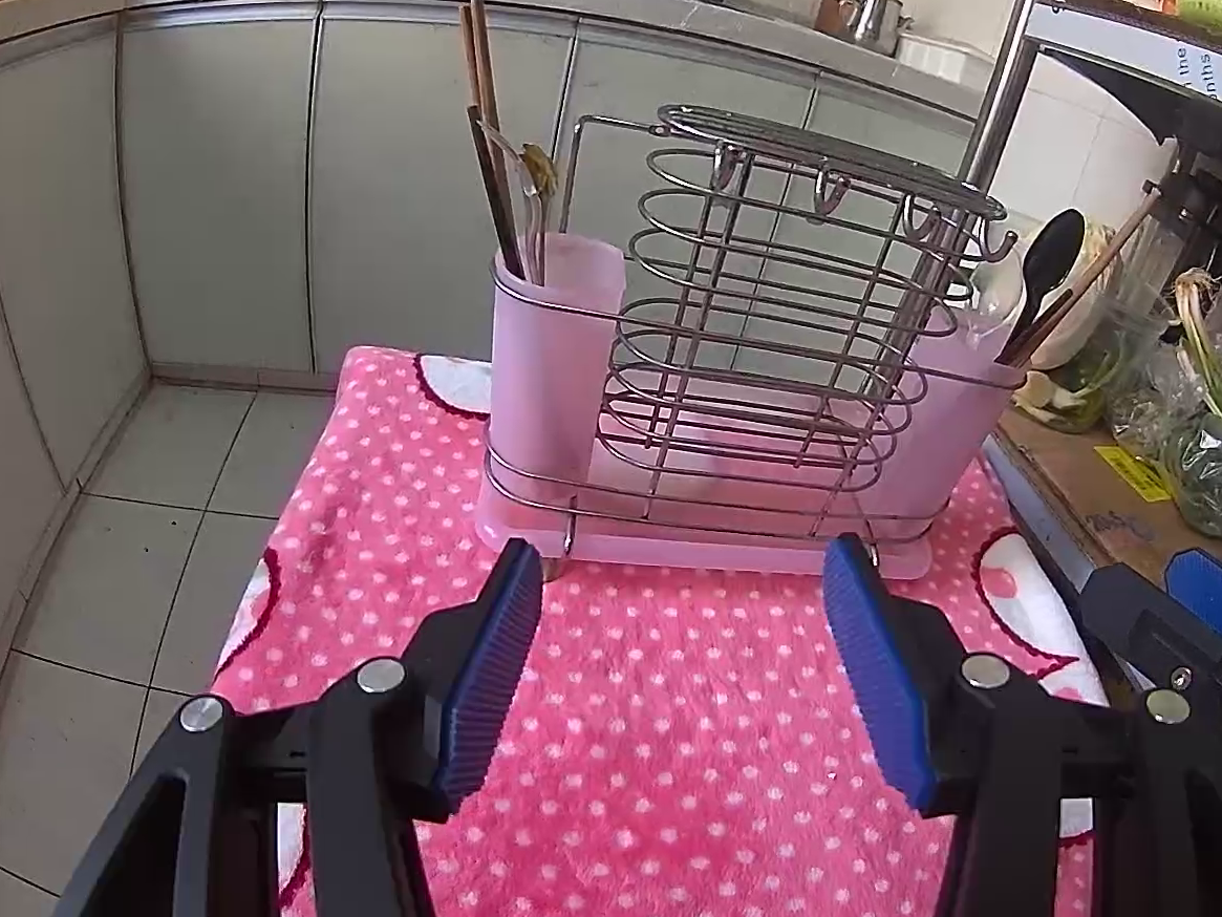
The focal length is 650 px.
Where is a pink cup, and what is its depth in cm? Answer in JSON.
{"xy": [550, 350], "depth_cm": 27.5}
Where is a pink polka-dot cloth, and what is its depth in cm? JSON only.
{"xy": [684, 810], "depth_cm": 24.4}
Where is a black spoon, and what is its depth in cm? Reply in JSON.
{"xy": [1051, 255], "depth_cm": 30.9}
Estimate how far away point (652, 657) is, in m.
0.312
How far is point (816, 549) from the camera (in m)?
0.349
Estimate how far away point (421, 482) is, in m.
0.364
